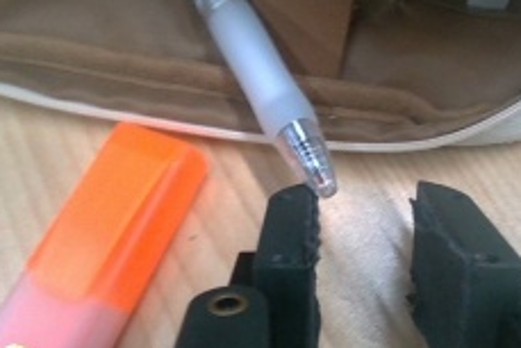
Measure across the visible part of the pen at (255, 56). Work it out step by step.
Actual size ≈ 1.1 cm
Edge pixels: (230, 70), (274, 46)
Size in pixels = √((274 - 230)² + (70 - 46)²) = 50 px
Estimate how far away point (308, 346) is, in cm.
7.3
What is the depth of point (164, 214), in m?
0.110
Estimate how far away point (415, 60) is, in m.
0.122
